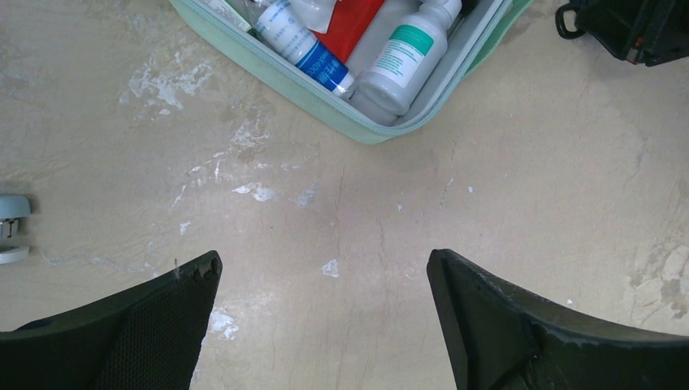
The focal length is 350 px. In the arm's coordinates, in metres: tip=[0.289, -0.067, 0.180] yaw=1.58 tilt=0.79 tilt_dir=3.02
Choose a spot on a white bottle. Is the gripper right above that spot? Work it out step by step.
White bottle: at (404, 57)
Where the gripper would land: (315, 216)
Gap right in the image ≈ 0.064 m
Gap up in the image ≈ 0.124 m
Image right, in the arm's axes = (cos(yaw), sin(yaw)) = (cos(1.58), sin(1.58)) = (-0.009, 1.000)
Image up, in the arm's axes = (-sin(yaw), cos(yaw)) = (-1.000, -0.009)
Move = gap right × image right + gap up × image up = 0.064 × (-0.009, 1.000) + 0.124 × (-1.000, -0.009) = (-0.125, 0.063) m
New position = tip + move = (0.289, -0.067) + (-0.125, 0.063) = (0.164, -0.004) m
Distance to move = √((-0.125)² + 0.063²) = 0.140 m
Lined up (within 0.02 m)? 0.140 ≥ 0.02, so no
